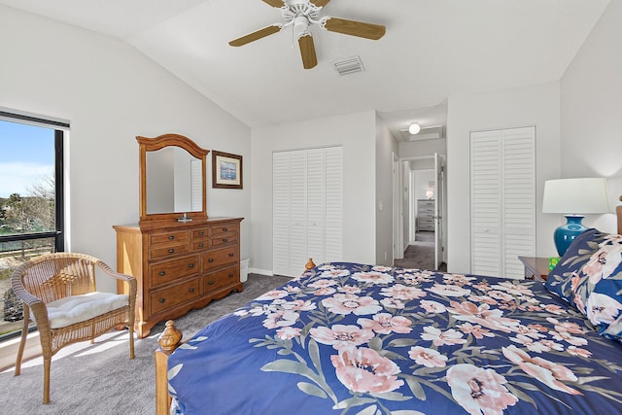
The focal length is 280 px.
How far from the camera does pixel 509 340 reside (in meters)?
1.05

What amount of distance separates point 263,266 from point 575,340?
163 inches

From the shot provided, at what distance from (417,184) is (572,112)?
8.09m

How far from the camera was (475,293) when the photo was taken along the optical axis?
1588 mm

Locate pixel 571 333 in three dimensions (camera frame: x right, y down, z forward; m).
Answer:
(1.02, 0.49, 1.10)

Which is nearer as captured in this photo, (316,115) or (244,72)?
(244,72)

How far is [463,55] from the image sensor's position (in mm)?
2811

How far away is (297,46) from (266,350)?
2.81 m

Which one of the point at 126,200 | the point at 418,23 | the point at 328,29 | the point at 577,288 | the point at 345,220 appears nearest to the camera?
the point at 577,288

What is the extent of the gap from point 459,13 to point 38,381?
4221mm

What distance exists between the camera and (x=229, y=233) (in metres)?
3.60

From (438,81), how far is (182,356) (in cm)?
352

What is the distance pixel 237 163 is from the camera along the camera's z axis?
4.45 meters

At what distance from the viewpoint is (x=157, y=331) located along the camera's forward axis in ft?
8.84

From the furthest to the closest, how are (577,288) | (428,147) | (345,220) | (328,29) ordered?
(428,147) > (345,220) > (328,29) > (577,288)

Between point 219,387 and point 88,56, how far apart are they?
318 cm

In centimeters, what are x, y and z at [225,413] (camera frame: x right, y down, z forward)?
(-28, 68, 93)

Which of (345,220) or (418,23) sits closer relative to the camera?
(418,23)

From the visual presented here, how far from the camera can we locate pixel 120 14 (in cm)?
248

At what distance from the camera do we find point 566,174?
9.45 feet

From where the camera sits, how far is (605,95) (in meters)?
2.09

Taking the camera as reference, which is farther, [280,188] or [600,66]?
[280,188]

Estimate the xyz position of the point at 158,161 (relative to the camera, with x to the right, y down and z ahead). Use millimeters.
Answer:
(-1761, -529, 3270)
